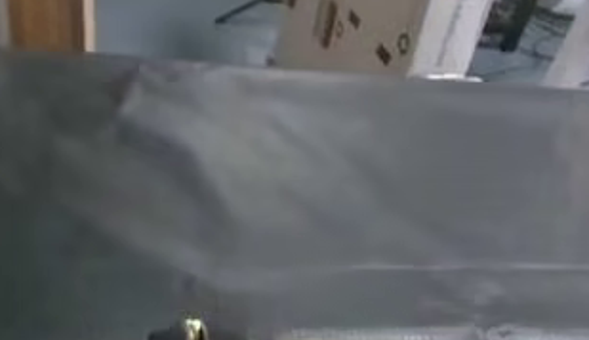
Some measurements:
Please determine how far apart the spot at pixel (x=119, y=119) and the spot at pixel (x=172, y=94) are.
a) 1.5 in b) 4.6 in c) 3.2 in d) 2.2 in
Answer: a
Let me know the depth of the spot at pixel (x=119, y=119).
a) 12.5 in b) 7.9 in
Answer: a
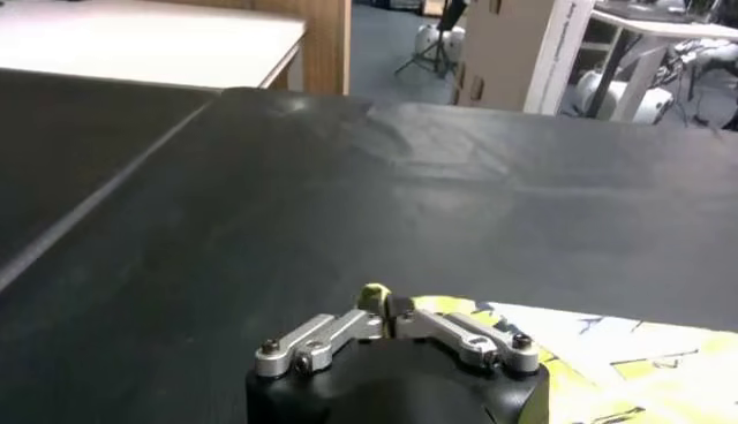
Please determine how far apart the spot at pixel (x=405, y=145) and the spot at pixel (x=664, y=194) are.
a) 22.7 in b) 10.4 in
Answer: b
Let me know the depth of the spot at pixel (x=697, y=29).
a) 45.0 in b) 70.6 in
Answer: a
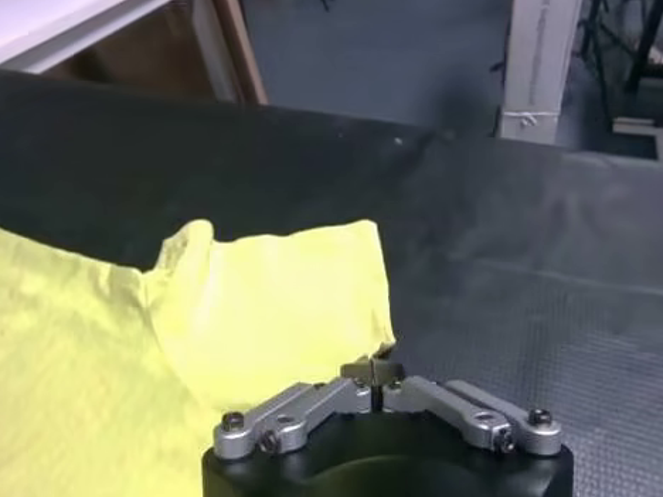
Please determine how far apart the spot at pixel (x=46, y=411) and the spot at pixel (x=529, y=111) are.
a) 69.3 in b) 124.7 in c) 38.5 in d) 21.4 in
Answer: c
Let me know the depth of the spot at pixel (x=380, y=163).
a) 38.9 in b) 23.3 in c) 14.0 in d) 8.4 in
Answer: c
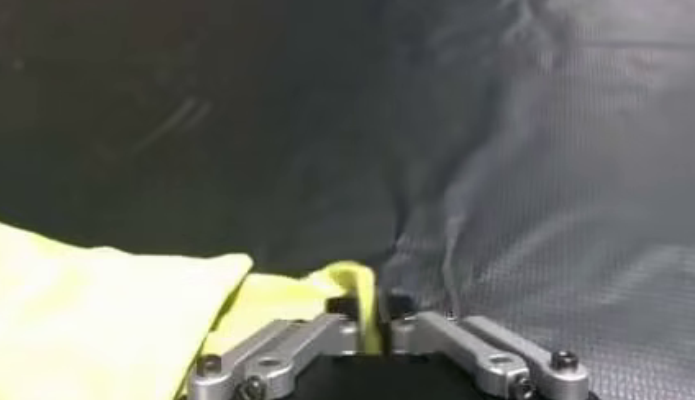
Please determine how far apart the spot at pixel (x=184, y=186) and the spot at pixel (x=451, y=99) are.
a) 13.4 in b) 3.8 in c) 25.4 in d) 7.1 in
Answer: d
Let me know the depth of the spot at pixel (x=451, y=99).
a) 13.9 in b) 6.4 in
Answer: a
